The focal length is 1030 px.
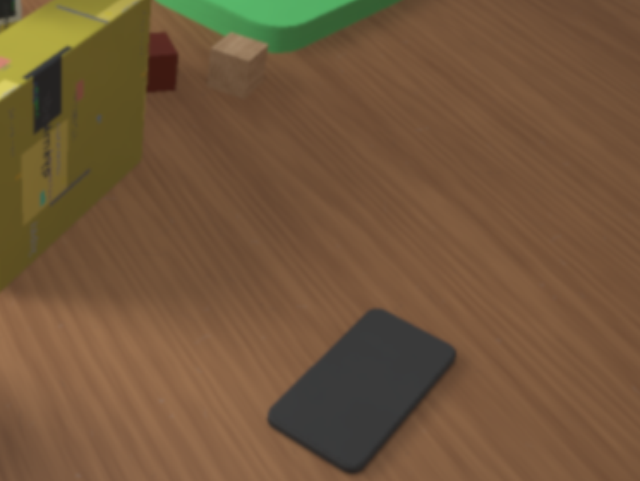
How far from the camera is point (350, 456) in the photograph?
0.653m

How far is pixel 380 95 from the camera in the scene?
1.035 meters

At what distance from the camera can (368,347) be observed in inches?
28.88

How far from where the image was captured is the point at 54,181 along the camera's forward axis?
2.443ft

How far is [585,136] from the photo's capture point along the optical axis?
1.027 m

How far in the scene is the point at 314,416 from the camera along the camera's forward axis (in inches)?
26.53

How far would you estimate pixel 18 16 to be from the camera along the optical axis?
30.02 inches

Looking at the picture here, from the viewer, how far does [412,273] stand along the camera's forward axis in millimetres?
820

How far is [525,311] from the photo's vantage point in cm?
80.6
